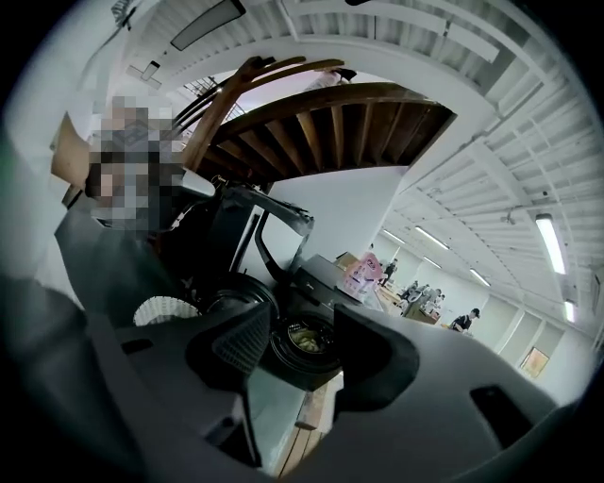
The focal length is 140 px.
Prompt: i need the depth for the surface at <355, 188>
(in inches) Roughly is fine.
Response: ~77 inches.

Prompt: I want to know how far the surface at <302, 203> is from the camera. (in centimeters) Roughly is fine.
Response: ~219 centimeters.

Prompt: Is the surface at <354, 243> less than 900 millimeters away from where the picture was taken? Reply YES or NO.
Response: NO.

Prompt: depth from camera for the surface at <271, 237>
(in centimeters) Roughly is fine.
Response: ~91 centimeters.

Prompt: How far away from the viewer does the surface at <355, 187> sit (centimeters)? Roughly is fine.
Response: ~195 centimeters.

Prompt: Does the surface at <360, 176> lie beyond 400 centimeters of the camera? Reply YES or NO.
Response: NO.

